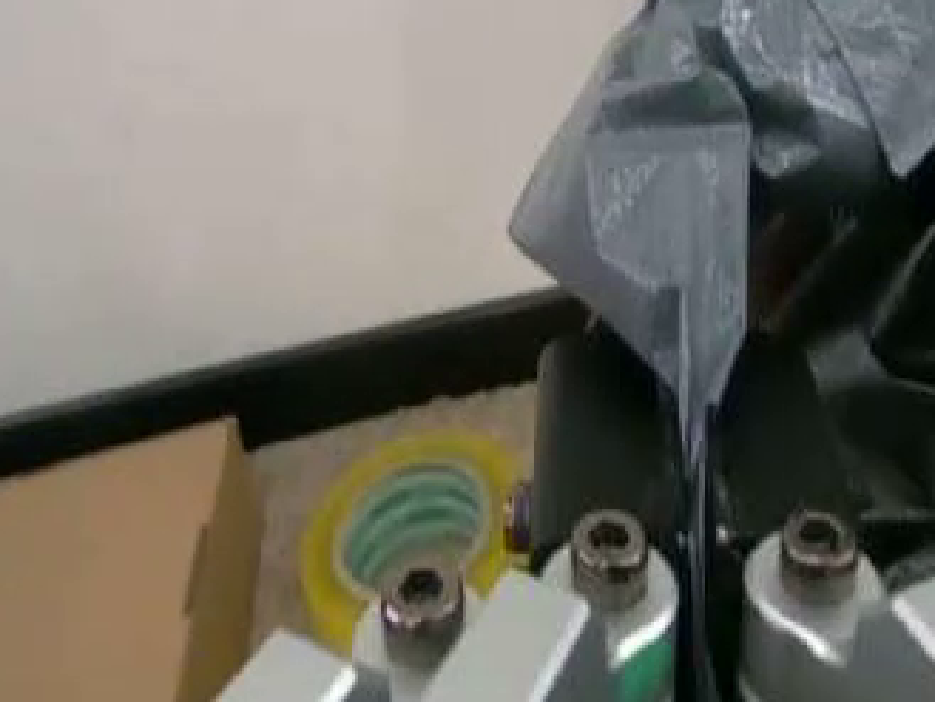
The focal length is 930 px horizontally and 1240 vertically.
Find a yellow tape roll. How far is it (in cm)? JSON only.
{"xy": [424, 490], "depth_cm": 51.5}
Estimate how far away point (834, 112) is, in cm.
11.2
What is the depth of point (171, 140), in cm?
53.9
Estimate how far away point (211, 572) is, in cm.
46.9
